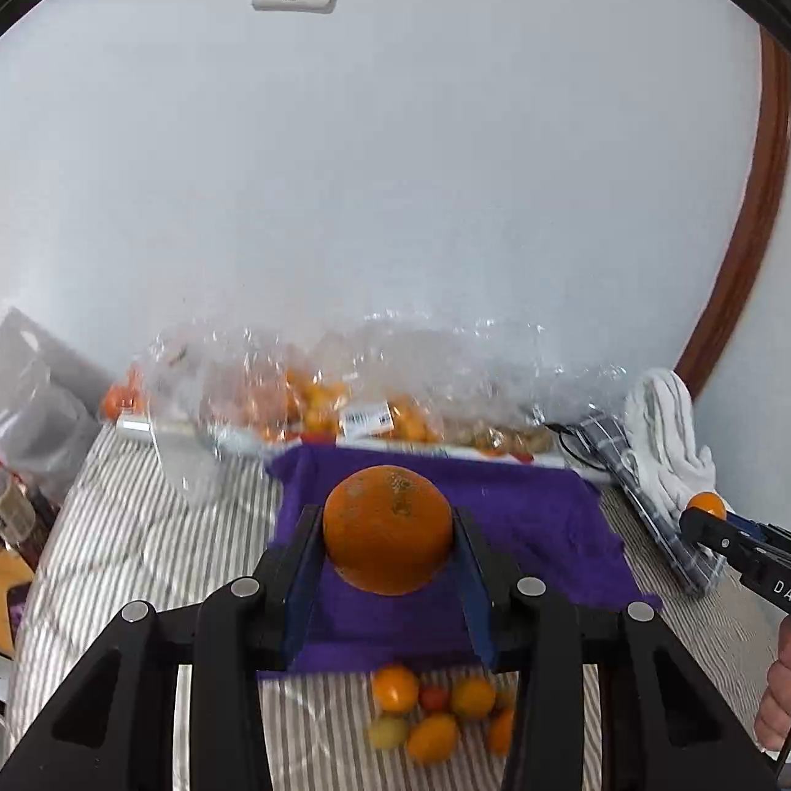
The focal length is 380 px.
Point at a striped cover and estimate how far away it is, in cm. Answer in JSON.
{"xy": [124, 540], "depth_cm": 26.1}
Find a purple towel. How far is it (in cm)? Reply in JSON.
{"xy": [540, 515], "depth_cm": 39.7}
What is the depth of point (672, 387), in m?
0.424
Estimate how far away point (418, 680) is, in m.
0.233
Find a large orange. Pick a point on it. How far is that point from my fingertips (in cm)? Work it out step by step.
Where the fingertips would meet: at (386, 516), depth ~ 13.1 cm
Large orange: at (387, 520), depth ~ 10.3 cm
Forward = object depth - fingertip depth = 10.3 - 13.1 = -2.8 cm
Right of the fingertips ~ 0.0 cm
Down from the fingertips ~ -0.6 cm
Total distance = sqrt(forward**2 + right**2 + down**2) = sqrt((-2.8)**2 + 0.0**2 + (-0.6)**2) = 2.9 cm
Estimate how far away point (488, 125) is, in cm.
32.1
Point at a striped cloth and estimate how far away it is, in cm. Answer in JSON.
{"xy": [602, 429], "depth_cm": 48.3}
